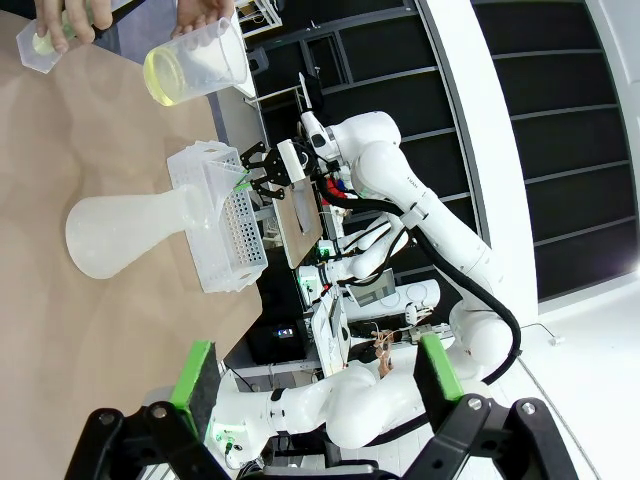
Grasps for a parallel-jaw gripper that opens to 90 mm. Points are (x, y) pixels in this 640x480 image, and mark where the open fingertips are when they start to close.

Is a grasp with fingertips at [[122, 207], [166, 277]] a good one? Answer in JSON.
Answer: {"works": false, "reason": "misses"}

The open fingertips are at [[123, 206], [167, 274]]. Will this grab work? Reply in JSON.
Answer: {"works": false, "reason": "misses"}

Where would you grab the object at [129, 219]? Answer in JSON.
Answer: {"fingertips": [[159, 183], [177, 244]]}

